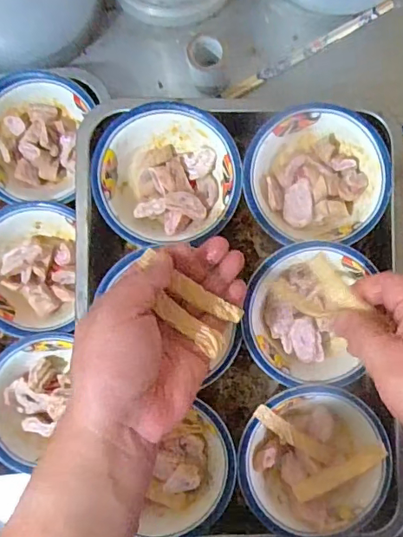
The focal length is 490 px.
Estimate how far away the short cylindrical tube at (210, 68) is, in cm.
49.7
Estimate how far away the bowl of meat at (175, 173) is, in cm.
45.5
